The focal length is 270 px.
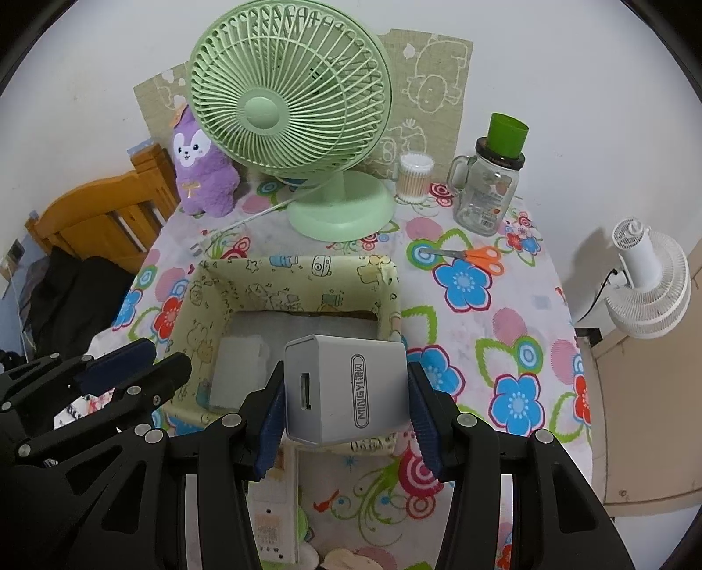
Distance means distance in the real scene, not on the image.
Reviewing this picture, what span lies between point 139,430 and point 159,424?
10.66 inches

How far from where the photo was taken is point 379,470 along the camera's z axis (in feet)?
0.736

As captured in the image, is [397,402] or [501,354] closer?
[397,402]

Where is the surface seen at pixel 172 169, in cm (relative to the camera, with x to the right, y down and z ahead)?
(-37.3, -27.7, 43.1)

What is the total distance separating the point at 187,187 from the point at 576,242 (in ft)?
2.951

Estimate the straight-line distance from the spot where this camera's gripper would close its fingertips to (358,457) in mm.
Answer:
157

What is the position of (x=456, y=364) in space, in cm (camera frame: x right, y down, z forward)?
(12.0, 7.1, 27.8)

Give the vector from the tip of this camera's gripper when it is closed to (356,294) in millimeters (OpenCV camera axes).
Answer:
(7, -42, 136)

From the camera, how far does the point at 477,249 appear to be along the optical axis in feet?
1.196

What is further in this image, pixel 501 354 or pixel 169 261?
pixel 169 261

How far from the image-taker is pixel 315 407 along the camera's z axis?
84 mm

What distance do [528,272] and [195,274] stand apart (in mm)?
434

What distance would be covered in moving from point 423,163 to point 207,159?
0.344 meters

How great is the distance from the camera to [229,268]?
245 millimetres

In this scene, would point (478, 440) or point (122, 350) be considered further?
point (122, 350)

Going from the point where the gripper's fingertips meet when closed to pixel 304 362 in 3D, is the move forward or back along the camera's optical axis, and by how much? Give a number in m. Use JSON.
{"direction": "back", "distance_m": 0.036}

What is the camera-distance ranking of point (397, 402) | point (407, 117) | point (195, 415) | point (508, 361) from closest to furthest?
point (397, 402), point (195, 415), point (508, 361), point (407, 117)

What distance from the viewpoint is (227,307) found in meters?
0.287

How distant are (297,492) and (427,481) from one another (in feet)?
0.410

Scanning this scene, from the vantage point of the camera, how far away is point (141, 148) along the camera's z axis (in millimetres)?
371

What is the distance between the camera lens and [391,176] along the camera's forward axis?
45.5 cm

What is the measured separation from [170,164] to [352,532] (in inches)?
26.59

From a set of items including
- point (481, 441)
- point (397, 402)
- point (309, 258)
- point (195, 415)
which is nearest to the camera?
point (481, 441)

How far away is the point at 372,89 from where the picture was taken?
173mm

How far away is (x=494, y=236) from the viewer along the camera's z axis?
38.1 cm

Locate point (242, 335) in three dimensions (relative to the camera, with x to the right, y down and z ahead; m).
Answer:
(-0.123, 0.041, 0.294)

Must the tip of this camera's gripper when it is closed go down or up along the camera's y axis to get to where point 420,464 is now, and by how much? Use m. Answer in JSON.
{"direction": "down", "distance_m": 0.126}
